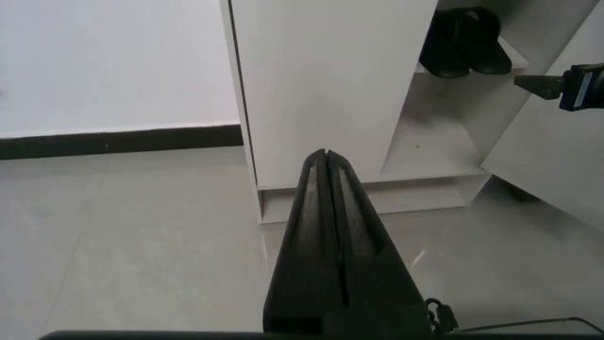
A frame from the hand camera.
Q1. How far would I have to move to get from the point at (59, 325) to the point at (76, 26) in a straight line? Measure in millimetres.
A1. Approx. 505 millimetres.

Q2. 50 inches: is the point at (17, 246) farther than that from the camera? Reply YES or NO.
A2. NO.

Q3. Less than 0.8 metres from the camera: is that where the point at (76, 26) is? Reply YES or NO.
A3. YES.

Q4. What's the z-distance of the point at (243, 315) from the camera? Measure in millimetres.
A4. Approx. 534 millimetres.

